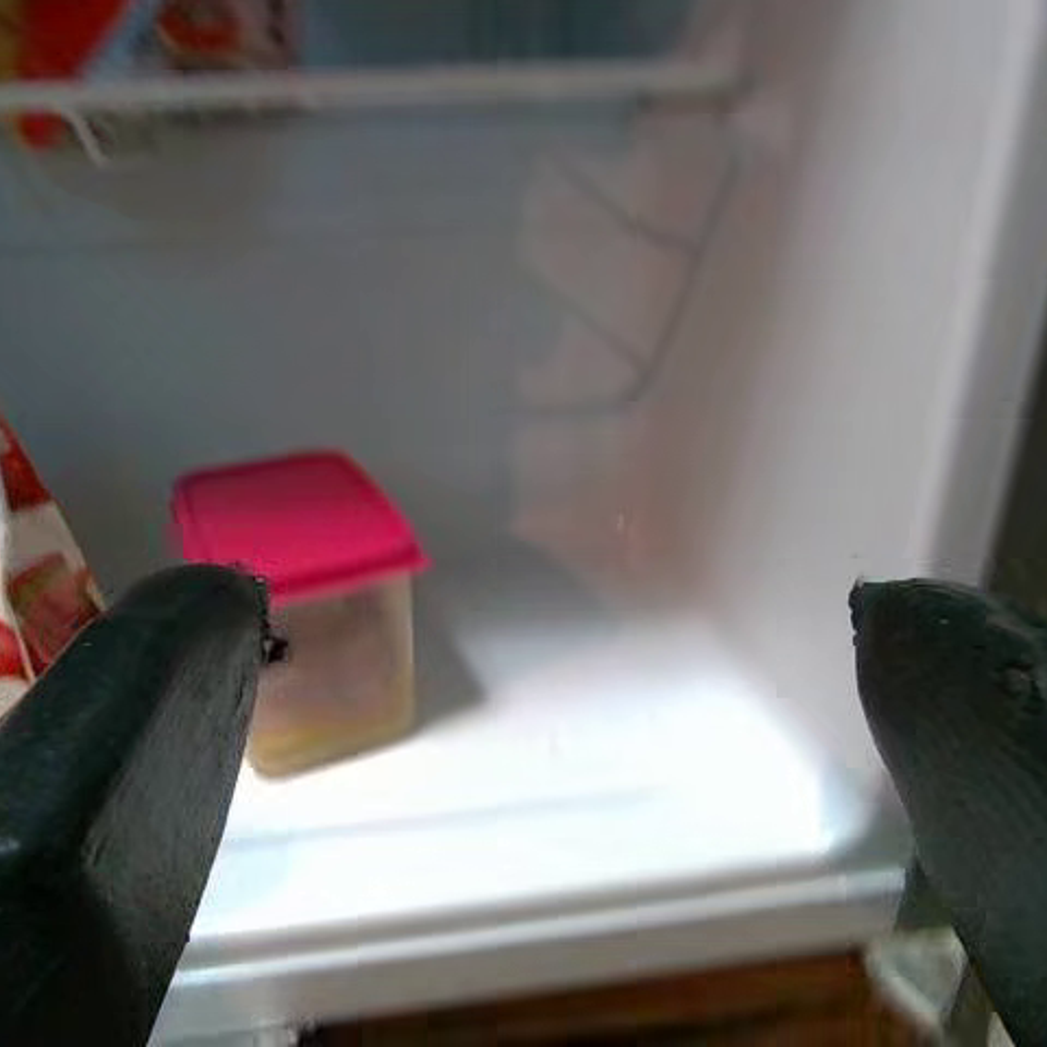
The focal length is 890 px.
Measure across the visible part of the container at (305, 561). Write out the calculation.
Real size ≈ 10.4 cm
Edge pixels: (271, 458), (367, 748)
Size in the image = √((367 − 271)² + (748 − 458)²) = 305 px
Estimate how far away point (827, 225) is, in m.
0.23
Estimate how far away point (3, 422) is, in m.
0.26
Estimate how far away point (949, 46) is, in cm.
17.5
